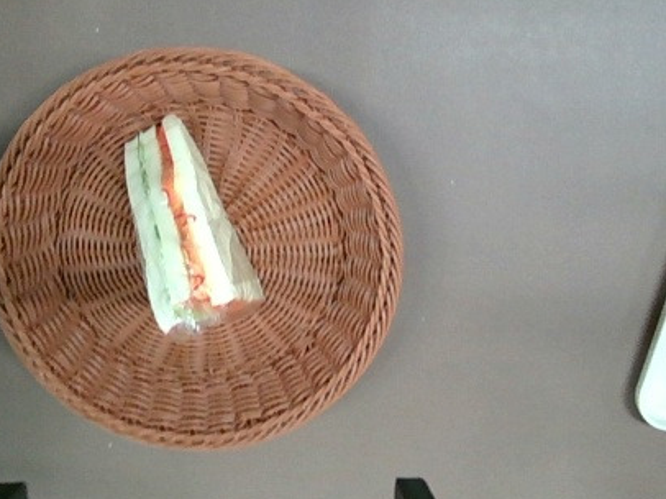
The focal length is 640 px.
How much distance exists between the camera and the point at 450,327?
1.745 ft

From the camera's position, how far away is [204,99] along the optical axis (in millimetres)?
451

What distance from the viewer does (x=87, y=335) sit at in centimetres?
48.7

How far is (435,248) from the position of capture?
514mm

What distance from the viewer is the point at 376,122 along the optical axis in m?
0.485

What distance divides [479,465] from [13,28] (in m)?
0.515

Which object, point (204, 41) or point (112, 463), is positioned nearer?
point (204, 41)

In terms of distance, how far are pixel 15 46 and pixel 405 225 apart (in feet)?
1.054

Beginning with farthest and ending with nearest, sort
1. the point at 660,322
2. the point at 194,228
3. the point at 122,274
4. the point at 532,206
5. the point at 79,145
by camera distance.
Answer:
the point at 660,322 > the point at 532,206 > the point at 122,274 > the point at 79,145 > the point at 194,228

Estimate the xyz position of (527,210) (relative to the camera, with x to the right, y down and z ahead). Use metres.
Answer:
(0.154, -0.031, 0.512)

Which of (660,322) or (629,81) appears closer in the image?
(629,81)

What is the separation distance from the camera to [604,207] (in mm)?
517

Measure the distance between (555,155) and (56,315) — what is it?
1.323ft

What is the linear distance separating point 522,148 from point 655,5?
5.54 inches

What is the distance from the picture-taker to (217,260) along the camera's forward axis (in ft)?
1.282

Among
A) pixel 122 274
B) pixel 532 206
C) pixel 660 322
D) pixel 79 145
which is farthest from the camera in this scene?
pixel 660 322

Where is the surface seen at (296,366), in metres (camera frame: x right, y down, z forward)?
(-0.029, 0.092, 0.502)

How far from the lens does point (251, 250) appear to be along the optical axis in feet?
1.595

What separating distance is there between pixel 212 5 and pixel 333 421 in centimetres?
34.6

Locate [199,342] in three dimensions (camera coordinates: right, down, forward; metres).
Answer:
(-0.106, 0.073, 0.501)

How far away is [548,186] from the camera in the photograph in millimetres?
509

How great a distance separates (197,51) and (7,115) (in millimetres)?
163

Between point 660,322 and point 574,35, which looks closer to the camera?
point 574,35
